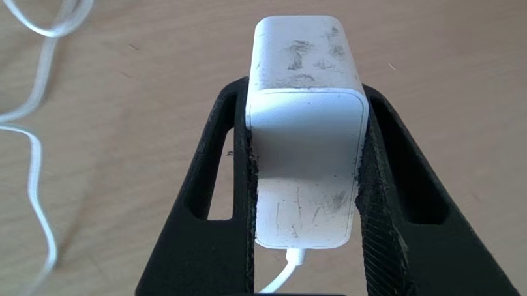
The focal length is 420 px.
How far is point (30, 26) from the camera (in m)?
0.26
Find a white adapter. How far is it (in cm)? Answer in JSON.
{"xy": [306, 96], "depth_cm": 10.1}
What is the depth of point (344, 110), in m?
0.10
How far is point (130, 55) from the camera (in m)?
0.27
